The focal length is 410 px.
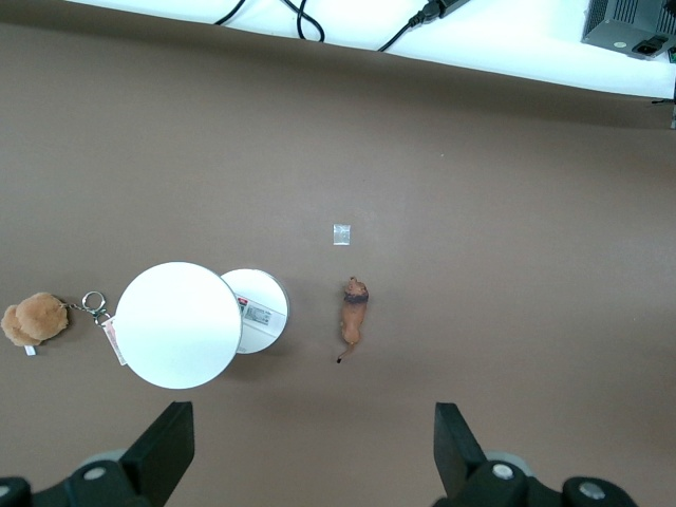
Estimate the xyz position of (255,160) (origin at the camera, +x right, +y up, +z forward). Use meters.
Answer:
(-0.128, 0.145, 0.605)

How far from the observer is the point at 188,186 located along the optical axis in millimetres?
600

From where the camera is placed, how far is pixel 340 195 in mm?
610

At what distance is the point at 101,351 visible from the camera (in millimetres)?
587

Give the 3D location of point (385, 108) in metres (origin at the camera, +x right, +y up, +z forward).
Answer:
(0.066, 0.226, 0.617)

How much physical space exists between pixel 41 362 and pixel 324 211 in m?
0.462

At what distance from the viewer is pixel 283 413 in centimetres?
59.7

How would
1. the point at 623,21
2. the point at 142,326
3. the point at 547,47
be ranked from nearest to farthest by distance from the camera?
the point at 142,326 < the point at 623,21 < the point at 547,47

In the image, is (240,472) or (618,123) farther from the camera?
(618,123)

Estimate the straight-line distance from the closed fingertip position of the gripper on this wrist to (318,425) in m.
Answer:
0.471

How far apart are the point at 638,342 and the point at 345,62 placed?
0.620 meters

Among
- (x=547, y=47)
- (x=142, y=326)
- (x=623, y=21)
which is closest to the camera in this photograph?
(x=142, y=326)

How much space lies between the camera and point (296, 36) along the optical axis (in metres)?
0.616

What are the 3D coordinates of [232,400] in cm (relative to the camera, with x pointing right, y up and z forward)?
(-15.8, -20.8, 59.4)

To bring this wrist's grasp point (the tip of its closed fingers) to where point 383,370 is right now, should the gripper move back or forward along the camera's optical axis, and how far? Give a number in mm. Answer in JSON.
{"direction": "forward", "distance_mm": 441}

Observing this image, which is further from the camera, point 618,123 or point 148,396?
point 618,123

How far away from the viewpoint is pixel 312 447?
597 mm

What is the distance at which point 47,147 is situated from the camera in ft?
1.941

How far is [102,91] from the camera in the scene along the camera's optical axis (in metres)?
0.598

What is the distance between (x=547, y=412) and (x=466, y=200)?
1.129ft

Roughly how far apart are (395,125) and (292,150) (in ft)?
0.527

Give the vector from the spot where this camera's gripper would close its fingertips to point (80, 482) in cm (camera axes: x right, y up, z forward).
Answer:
(-5.4, 0.7, -6.4)

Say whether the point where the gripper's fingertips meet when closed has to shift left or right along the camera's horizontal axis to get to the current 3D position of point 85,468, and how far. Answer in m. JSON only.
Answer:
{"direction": "left", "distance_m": 0.056}

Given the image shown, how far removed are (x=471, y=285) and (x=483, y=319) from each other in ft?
0.176

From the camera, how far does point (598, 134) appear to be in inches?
24.84

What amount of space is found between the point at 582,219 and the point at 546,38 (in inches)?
11.16

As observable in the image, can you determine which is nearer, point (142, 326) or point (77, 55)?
point (142, 326)
